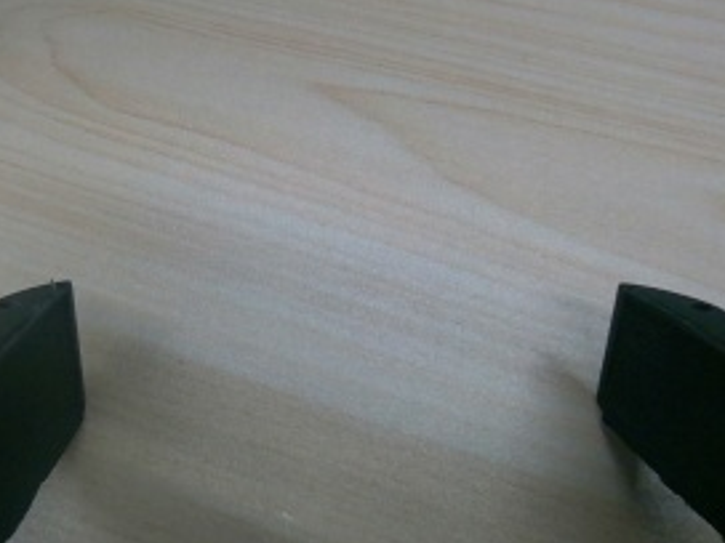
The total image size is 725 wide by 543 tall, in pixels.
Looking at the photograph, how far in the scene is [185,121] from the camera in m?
0.12

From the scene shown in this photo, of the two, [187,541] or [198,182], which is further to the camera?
[198,182]

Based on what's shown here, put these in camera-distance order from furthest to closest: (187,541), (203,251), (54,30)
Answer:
(54,30), (203,251), (187,541)

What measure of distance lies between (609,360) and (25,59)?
13.9 centimetres

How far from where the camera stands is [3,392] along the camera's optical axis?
0.06 m

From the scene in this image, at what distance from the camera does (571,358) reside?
0.11 m

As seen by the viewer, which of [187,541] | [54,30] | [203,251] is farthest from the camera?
[54,30]

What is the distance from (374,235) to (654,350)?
5.3 cm

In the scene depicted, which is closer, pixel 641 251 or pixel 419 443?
pixel 419 443

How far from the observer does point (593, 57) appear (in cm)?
14.5

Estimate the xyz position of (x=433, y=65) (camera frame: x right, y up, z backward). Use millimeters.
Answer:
(16, 49, -139)

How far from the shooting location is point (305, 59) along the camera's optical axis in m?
0.14

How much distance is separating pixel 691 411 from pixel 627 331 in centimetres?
1.3

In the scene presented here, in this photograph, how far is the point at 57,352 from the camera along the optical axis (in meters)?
0.07

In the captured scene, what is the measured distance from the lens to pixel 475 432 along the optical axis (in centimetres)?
10.0

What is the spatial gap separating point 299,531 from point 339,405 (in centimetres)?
2.1

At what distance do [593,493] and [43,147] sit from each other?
0.12 meters

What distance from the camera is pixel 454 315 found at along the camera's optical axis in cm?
11.0

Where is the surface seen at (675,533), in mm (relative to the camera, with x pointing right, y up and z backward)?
(48, -41, -97)

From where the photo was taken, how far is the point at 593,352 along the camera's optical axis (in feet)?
0.36

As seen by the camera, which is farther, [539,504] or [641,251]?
[641,251]

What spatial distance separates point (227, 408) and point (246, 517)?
0.02 meters

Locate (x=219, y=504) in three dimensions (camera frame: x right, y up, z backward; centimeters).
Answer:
(-2.3, -3.7, -9.0)
